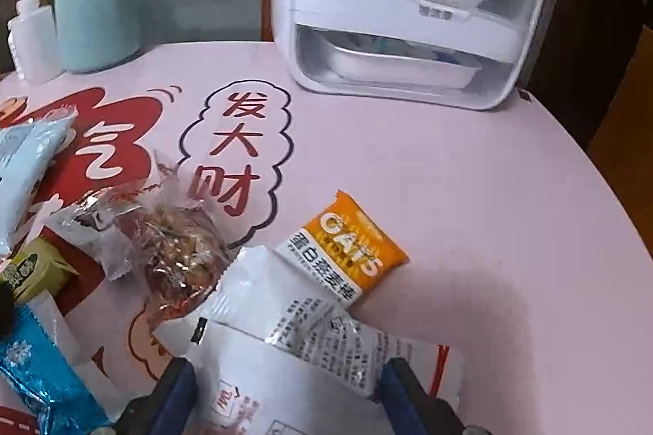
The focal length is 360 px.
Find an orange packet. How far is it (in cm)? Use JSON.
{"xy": [340, 248], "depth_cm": 17.4}
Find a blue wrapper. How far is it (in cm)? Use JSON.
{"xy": [35, 368], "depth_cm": 12.9}
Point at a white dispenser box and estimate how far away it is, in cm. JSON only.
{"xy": [353, 30], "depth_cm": 24.5}
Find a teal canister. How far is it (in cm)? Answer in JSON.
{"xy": [94, 6], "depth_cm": 28.9}
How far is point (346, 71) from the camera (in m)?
0.290
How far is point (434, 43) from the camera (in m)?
0.251
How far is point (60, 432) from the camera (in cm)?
11.8
